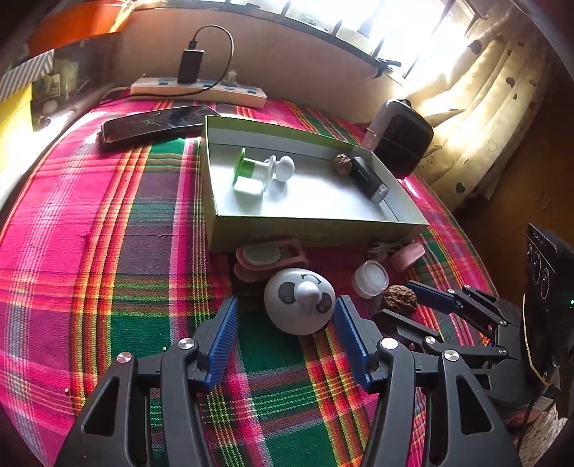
Is the surface at (152, 244) nearer than 200 mm to the camera or not? Yes or no?

yes

farther from camera: the surface at (109, 259) than the surface at (317, 241)? Yes or no?

no

How far does the surface at (348, 68) lie from the point of view of this shot (millimetres)?

434 mm

Quick one: depth of the surface at (361, 172) (millimetres)?

262 mm

